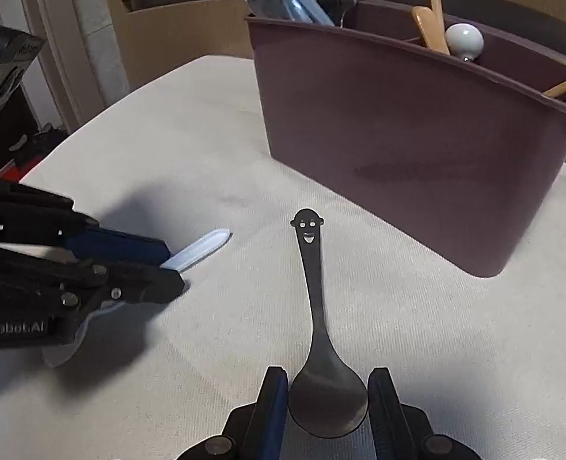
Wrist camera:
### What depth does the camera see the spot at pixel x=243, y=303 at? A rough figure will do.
17 cm.

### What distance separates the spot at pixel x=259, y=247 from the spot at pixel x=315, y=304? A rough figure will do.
5 cm.

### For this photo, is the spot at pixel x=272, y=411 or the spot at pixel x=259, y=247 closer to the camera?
The spot at pixel x=272, y=411.

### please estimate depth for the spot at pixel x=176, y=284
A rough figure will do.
17 cm.

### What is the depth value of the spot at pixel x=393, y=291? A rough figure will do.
16 cm.

